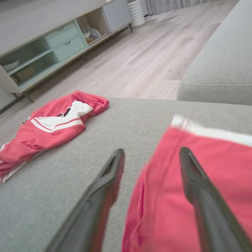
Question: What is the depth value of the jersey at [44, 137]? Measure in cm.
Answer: 38 centimeters

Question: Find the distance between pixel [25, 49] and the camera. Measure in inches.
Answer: 83 inches

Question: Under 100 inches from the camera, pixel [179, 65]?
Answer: yes

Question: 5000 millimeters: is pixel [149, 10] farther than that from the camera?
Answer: no

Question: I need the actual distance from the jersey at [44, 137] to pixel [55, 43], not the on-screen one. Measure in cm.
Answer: 202 centimeters

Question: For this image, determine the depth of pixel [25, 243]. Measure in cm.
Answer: 24 centimeters

